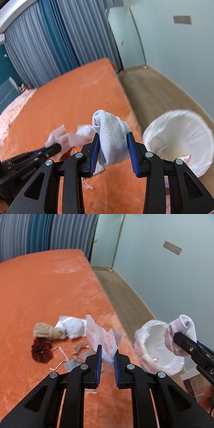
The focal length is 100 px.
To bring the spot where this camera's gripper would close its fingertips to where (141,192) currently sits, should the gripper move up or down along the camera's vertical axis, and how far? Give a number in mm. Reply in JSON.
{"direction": "down", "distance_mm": 193}

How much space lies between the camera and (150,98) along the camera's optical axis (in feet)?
3.916

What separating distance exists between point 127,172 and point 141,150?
0.231 metres

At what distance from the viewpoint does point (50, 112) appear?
0.712m

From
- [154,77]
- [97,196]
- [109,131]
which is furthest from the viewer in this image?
[154,77]

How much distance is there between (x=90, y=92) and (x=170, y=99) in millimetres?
947

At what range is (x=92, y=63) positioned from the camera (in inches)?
53.76

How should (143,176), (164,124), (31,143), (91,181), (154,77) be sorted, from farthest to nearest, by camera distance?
(154,77) → (31,143) → (164,124) → (91,181) → (143,176)

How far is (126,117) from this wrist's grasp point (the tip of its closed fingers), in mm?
317

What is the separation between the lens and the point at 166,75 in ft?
4.242

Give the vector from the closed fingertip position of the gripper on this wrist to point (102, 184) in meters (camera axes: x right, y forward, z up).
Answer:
(-0.027, 0.116, -0.191)

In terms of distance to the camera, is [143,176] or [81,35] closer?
[143,176]

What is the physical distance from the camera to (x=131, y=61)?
6.360ft

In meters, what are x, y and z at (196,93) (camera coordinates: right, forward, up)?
(0.940, 0.772, 0.156)

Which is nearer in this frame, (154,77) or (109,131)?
(109,131)

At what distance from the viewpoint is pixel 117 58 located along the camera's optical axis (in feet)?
6.209

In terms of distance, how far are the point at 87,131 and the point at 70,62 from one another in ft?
6.035

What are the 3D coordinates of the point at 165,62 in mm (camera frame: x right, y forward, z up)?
(825, 1191, 656)

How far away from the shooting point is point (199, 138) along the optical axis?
0.834 feet

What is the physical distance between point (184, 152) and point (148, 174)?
0.453m

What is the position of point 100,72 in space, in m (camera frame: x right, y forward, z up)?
(-0.069, 0.954, 0.333)

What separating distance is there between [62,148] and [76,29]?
2030 mm

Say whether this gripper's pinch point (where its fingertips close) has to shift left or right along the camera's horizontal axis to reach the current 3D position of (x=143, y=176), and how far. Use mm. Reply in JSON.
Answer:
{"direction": "right", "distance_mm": 17}

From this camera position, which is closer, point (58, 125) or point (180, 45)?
point (58, 125)

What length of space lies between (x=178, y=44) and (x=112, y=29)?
1305 millimetres

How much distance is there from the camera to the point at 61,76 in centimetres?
147.6

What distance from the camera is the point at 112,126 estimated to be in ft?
0.342
